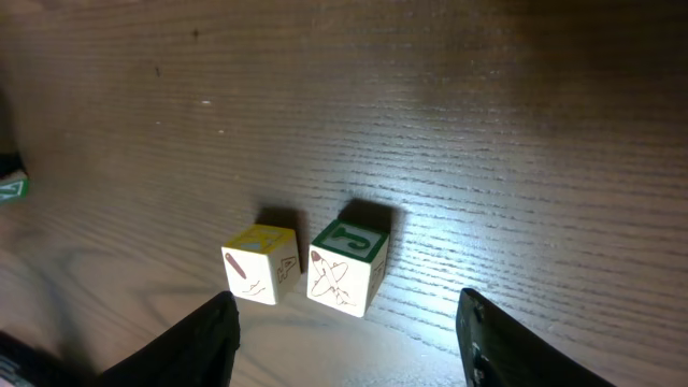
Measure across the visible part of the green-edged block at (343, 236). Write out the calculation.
Physical span ≈ 2.8 cm
Edge pixels: (324, 230), (379, 249)
Span in the image = √((379 - 324)² + (249 - 230)²) = 58 px
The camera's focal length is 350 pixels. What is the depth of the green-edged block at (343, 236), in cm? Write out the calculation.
Depth = focal length × physical span / span in the image = 350 × 2.8 / 58 = 16.9 cm
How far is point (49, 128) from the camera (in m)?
0.265
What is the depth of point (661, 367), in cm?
13.9
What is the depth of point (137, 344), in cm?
32.5
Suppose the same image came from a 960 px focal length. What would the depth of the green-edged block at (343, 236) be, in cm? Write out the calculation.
Depth = focal length × physical span / span in the image = 960 × 2.8 / 58 = 46.3 cm
